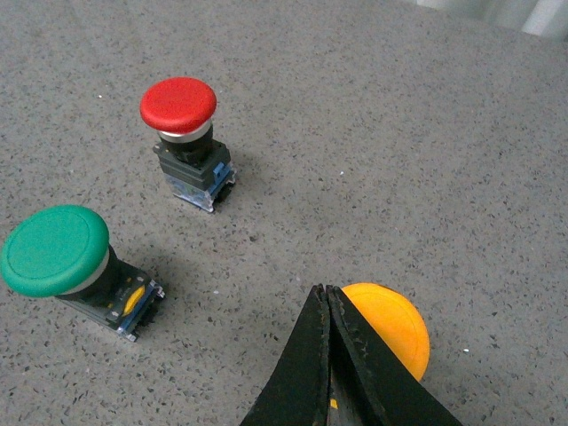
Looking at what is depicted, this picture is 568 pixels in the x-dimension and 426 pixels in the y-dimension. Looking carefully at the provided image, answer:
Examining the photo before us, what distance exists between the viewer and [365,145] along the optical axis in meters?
0.26

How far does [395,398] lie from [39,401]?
18.3 centimetres

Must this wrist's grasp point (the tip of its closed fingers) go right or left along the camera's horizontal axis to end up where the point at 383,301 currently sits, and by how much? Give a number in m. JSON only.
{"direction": "right", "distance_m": 0.026}

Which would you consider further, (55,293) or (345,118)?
(345,118)

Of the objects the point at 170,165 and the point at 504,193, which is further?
the point at 504,193

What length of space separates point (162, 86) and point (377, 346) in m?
0.16

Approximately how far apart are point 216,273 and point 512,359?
164mm

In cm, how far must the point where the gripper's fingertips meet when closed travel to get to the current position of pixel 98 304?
10.2

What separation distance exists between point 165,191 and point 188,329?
0.10m

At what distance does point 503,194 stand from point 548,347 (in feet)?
0.33

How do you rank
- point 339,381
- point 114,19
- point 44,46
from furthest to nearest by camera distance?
point 114,19 → point 44,46 → point 339,381

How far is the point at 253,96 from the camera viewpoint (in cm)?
28.9

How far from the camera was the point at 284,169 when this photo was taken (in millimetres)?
247

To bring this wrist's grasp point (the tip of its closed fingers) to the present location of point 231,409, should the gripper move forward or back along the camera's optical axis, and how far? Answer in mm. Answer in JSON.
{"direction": "forward", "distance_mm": 67}

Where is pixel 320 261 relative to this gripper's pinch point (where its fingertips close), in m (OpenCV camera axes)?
(0.014, 0.004, 0.110)

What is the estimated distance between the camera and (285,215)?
227mm

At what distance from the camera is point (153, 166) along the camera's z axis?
9.72 inches

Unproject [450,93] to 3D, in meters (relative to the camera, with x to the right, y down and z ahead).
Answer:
(0.139, -0.104, 0.295)

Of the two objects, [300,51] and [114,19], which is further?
[114,19]

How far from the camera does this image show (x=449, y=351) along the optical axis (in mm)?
183

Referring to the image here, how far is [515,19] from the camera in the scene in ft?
1.21

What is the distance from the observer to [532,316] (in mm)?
194

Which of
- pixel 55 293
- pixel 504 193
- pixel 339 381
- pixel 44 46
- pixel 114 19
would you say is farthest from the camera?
pixel 114 19

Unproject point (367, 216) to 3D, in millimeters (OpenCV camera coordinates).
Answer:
(54, 0, 227)

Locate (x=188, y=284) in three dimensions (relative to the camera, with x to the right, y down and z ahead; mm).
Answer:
(-55, 38, 201)

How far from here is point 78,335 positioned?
184 millimetres

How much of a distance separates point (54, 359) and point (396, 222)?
0.21m
